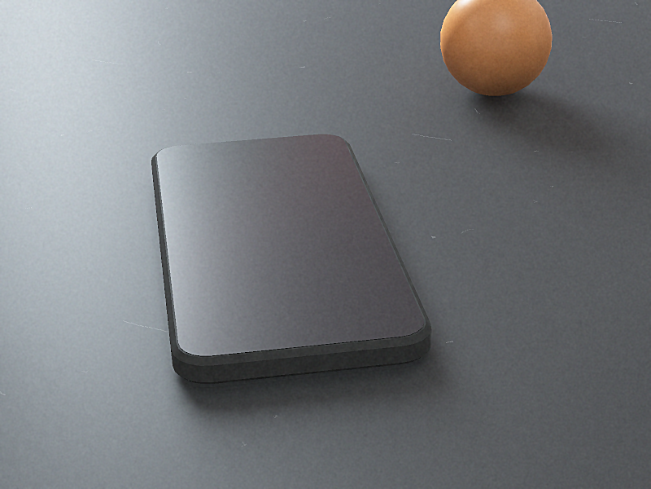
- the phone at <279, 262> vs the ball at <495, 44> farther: ball
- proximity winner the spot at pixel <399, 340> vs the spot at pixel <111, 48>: spot at pixel <399, 340>
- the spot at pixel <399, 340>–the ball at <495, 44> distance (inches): 7.2
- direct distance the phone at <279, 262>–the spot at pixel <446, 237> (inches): 2.3
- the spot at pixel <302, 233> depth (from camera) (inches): 15.6
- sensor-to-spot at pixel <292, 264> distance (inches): 14.9
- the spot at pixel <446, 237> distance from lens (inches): 16.2
